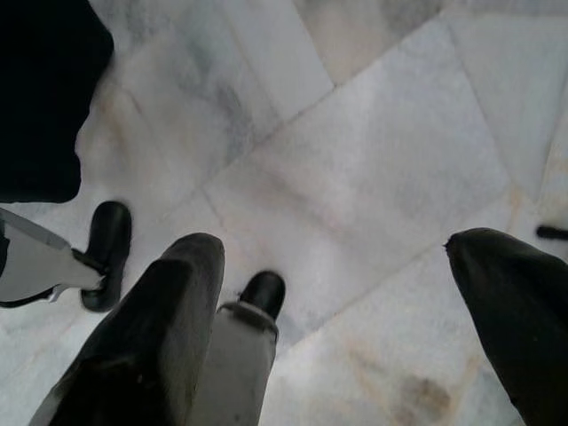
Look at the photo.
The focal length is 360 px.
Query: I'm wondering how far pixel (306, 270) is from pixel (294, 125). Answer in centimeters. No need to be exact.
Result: Approx. 26 centimeters.
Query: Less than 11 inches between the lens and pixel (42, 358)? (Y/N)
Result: N.
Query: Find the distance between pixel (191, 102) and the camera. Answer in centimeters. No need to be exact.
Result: Approx. 64 centimeters.
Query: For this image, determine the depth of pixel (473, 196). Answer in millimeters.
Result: Approx. 619 millimeters.
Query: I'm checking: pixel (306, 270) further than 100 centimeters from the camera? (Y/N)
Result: N.
